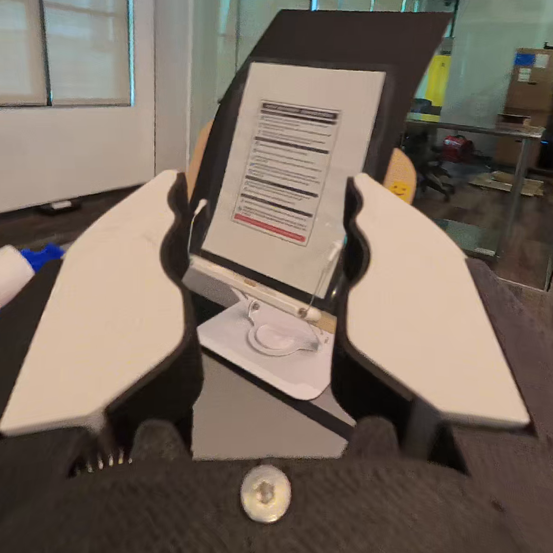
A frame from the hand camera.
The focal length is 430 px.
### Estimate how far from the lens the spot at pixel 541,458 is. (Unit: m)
It's roughly 0.063 m from the lens.

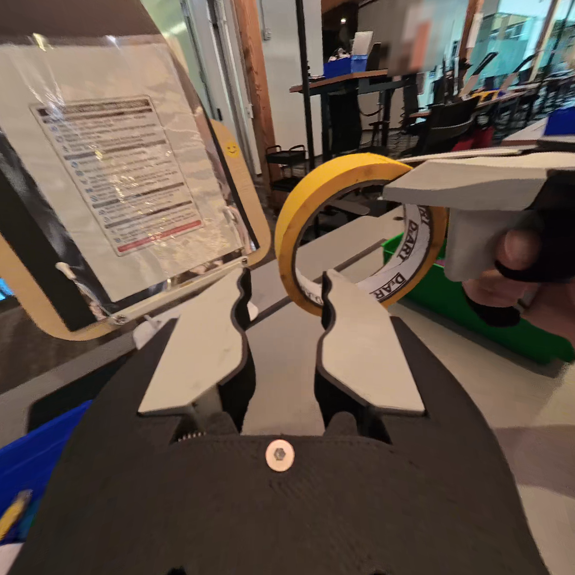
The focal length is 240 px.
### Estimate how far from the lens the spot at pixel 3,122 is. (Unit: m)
It's roughly 0.252 m from the lens.

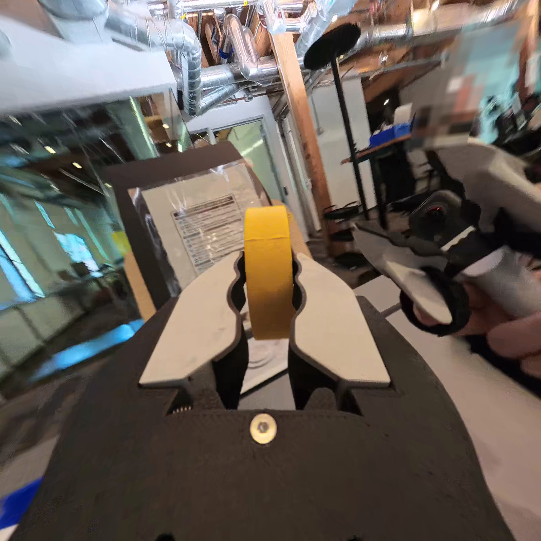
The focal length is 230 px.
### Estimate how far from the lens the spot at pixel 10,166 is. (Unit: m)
It's roughly 3.497 m from the lens.

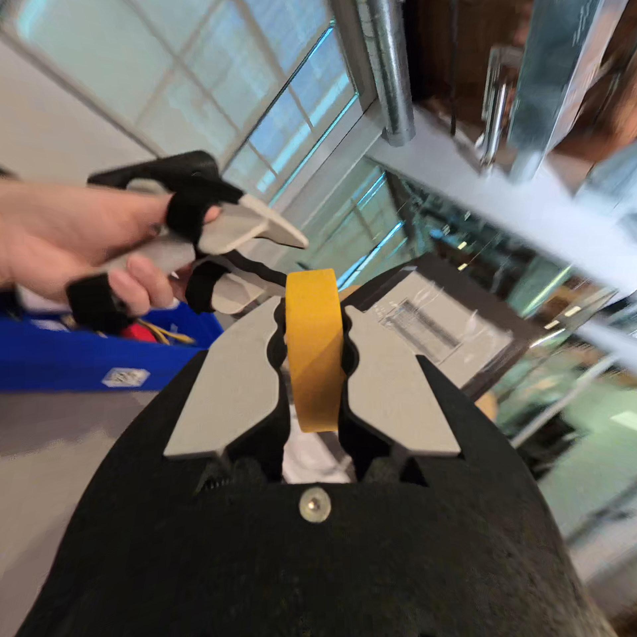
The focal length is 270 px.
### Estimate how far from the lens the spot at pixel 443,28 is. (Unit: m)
It's roughly 2.514 m from the lens.

